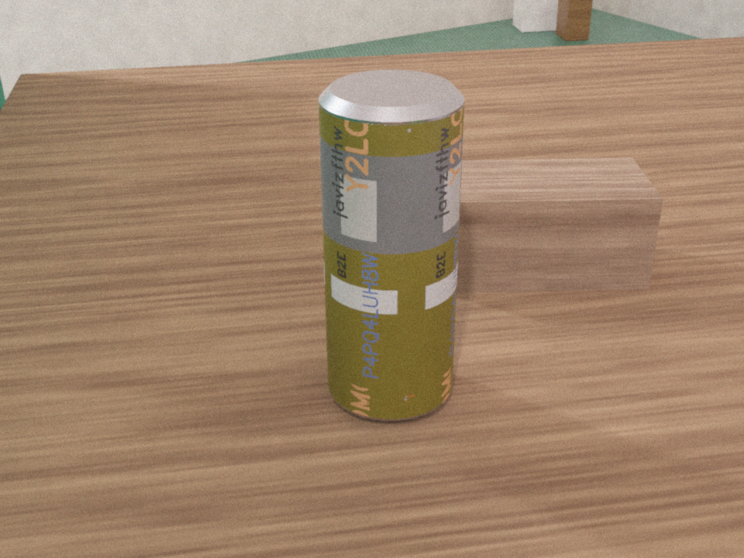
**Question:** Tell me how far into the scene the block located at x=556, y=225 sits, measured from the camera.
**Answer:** 46.1 centimeters.

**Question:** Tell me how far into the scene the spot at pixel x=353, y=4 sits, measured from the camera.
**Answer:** 316.8 centimeters.

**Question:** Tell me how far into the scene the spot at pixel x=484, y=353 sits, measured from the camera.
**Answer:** 42.8 centimeters.

